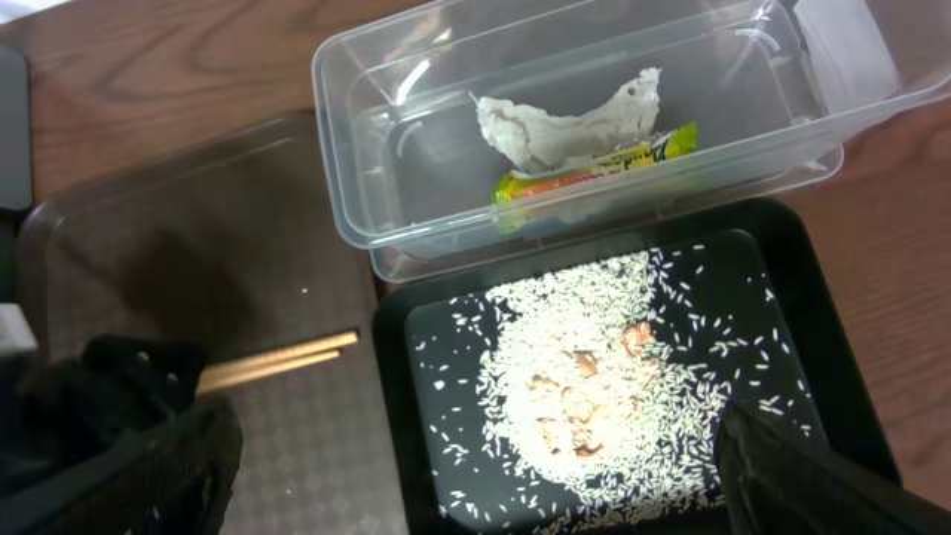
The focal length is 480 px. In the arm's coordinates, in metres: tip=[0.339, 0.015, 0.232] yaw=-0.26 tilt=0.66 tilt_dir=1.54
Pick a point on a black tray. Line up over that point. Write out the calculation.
Black tray: pixel (767, 223)
Where the gripper would land: (532, 390)
Gap right in the image ≈ 0.152 m
Gap up in the image ≈ 0.106 m
Image right, in the arm's axes = (cos(yaw), sin(yaw)) = (cos(-0.26), sin(-0.26)) = (0.966, -0.257)
Image up, in the arm's axes = (-sin(yaw), cos(yaw)) = (0.257, 0.966)
Move = gap right × image right + gap up × image up = 0.152 × (0.966, -0.257) + 0.106 × (0.257, 0.966) = (0.174, 0.063) m
Goal = tip + move = (0.339, 0.015) + (0.174, 0.063) = (0.513, 0.078) m
Distance to move = √(0.174² + 0.063²) = 0.185 m
Already lined up (within 0.02 m)? 0.185 ≥ 0.02, so no
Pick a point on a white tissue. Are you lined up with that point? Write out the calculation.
White tissue: pixel (537, 138)
Where the gripper would land: (532, 390)
Gap right in the image ≈ 0.008 m
Gap up in the image ≈ 0.169 m
Image right, in the arm's axes = (cos(yaw), sin(yaw)) = (cos(-0.26), sin(-0.26)) = (0.966, -0.257)
Image up, in the arm's axes = (-sin(yaw), cos(yaw)) = (0.257, 0.966)
Move = gap right × image right + gap up × image up = 0.008 × (0.966, -0.257) + 0.169 × (0.257, 0.966) = (0.051, 0.161) m
Goal = tip + move = (0.339, 0.015) + (0.051, 0.161) = (0.390, 0.176) m
Distance to move = √(0.051² + 0.161²) = 0.169 m
Lined up (within 0.02 m)? 0.169 ≥ 0.02, so no
